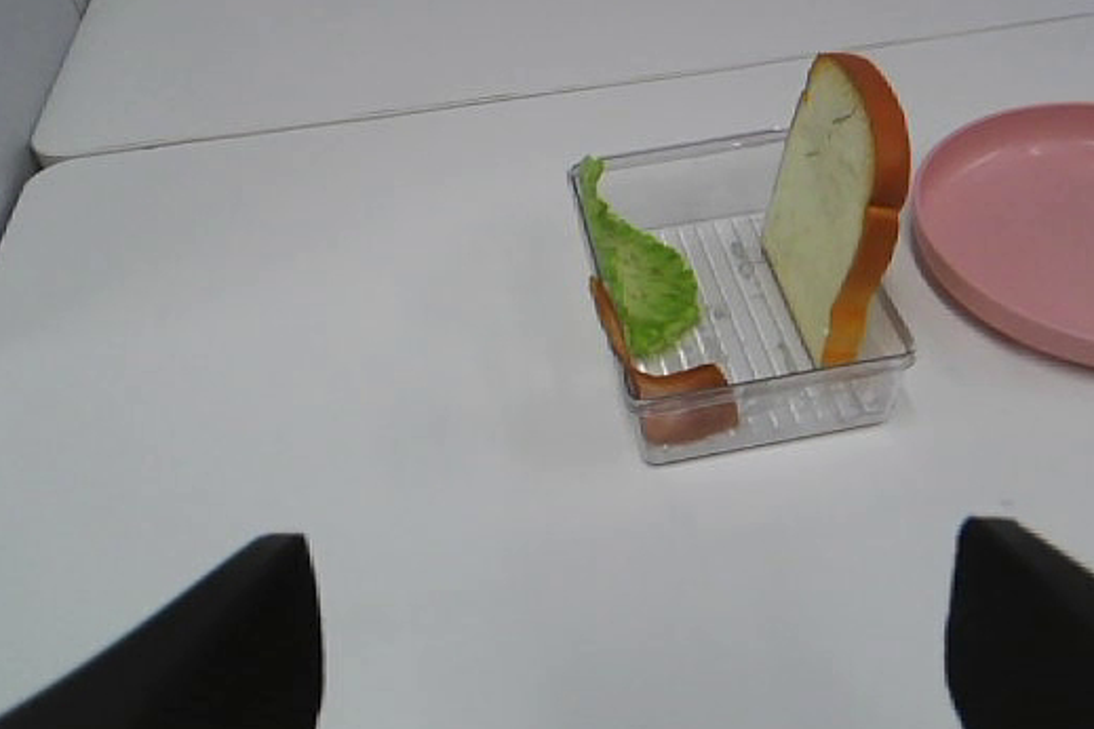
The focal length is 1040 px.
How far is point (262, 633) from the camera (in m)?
0.10
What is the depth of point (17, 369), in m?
0.55
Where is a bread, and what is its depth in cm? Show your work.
Pixel: (829, 234)
Edges: (801, 336), (874, 68)
Size in the image = sqrt((874 - 801)^2 + (336 - 68)^2) = 278 px
Actual size ≈ 13.8 cm
Depth = focal length * actual size / size in the image = 1040 * 13.8 / 278 = 51.6 cm
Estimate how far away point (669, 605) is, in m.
0.43
